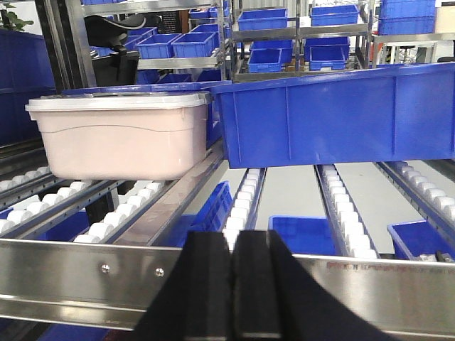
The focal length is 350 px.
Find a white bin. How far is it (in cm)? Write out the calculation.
Pixel: (121, 136)
Edges: (42, 136), (206, 136)
Apparent size = 206 − 42 = 164 px
Physical size ≈ 29.5 cm
Distance = focal length × physical size / apparent size = 350 × 29.5 / 164 = 63.0 cm
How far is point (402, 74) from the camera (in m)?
0.60
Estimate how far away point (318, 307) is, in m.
0.08
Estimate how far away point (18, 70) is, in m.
1.02
